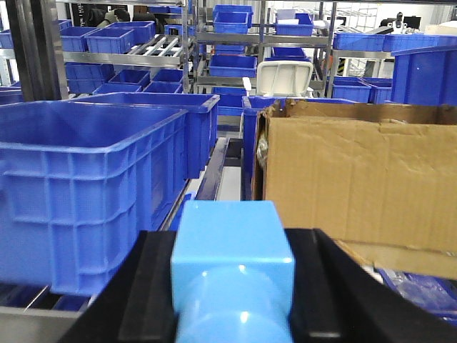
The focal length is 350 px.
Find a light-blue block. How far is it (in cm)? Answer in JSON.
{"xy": [233, 262], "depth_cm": 8.3}
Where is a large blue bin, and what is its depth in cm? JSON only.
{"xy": [196, 121], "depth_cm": 73.0}
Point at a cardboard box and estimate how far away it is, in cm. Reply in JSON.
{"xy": [370, 179], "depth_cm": 42.1}
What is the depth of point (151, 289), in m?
0.082
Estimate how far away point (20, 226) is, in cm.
34.7
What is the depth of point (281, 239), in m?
0.091
